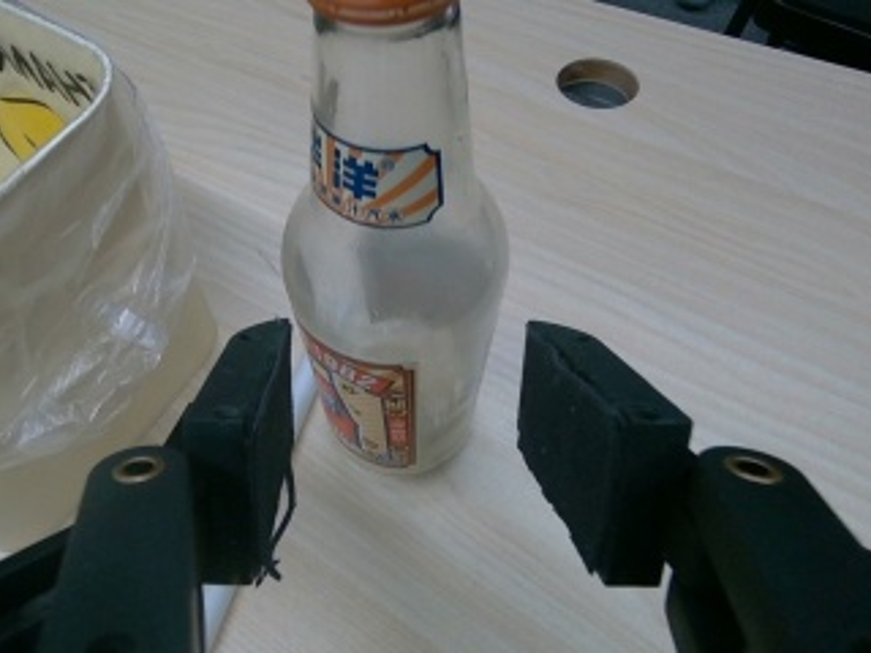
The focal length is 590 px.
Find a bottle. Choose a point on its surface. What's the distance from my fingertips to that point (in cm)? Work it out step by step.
Where the fingertips would meet: at (402, 360), depth ~ 11.2 cm
Bottle: at (393, 251), depth ~ 13.6 cm
Forward = object depth - fingertip depth = 13.6 - 11.2 = 2.4 cm
Right of the fingertips ~ 0.0 cm
Down from the fingertips ~ -2.4 cm
Straight-line distance = sqrt(forward**2 + right**2 + down**2) = sqrt(2.4**2 + 0.0**2 + (-2.4)**2) = 3.4 cm
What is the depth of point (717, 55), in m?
0.37
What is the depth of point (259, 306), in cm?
30.1
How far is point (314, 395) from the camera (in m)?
0.27
